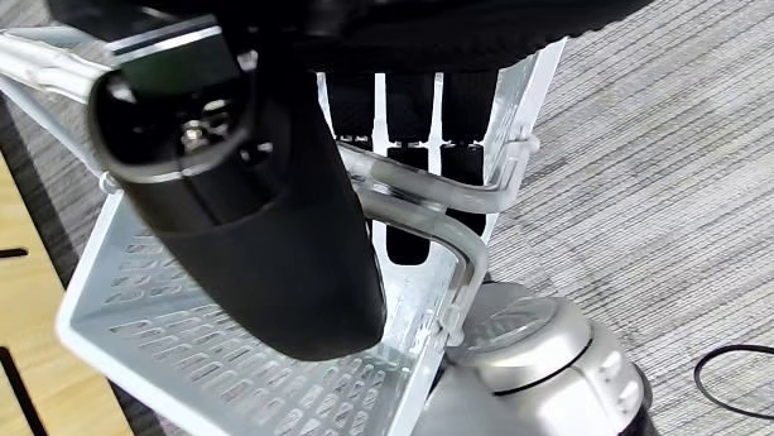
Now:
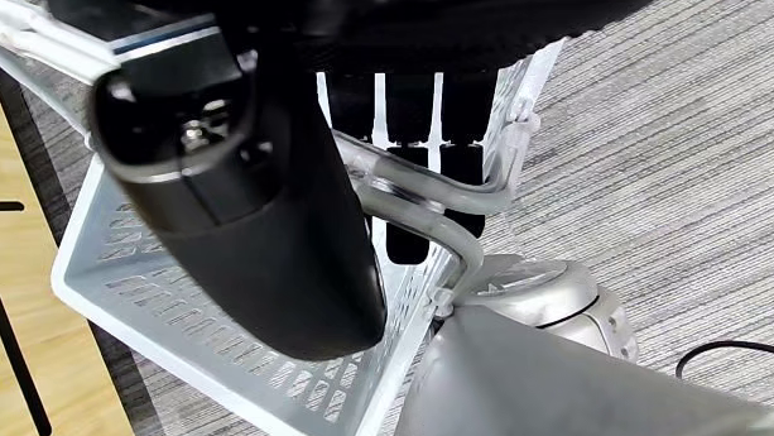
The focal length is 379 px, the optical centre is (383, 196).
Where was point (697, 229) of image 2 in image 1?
[712, 229]
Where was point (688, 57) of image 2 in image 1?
[691, 59]
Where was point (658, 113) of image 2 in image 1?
[665, 116]
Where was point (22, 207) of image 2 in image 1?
[25, 253]
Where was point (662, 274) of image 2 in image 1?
[681, 277]
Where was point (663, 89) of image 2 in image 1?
[668, 92]
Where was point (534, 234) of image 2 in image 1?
[551, 244]
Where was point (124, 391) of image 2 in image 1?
[141, 433]
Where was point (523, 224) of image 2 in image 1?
[539, 235]
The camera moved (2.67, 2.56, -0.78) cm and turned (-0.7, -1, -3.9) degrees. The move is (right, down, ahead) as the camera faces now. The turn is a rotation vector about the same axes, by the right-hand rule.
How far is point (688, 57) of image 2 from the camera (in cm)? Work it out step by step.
Match in image 1: (691, 59)
Lens distortion: small
Corrected for the turn = (691, 59) rotated by (0.7, 1, 3.9) degrees = (712, 74)
Parallax in x = 712 − 688 = 24 px
Pixels from centre = 712 − 383 = 329 px
Depth = (focal length × move right − pixels from centre × move ahead) / parallax = (379 × 2.67 − 329 × (-0.78)) / 24 = (1011.93 − (-256.62)) / 24 = 1268.55 / 24 = 52.9 cm
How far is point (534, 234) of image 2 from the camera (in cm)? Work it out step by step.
Match in image 1: (551, 244)
Lens distortion: small
Corrected for the turn = (551, 244) rotated by (0.7, 1, 3.9) degrees = (555, 251)
Parallax in x = 555 − 534 = 21 px
Pixels from centre = 555 − 383 = 172 px
Depth = (focal length × move right − pixels from centre × move ahead) / parallax = (379 × 2.67 − 172 × (-0.78)) / 21 = (1011.93 − (-134.16)) / 21 = 1146.09 / 21 = 54.6 cm
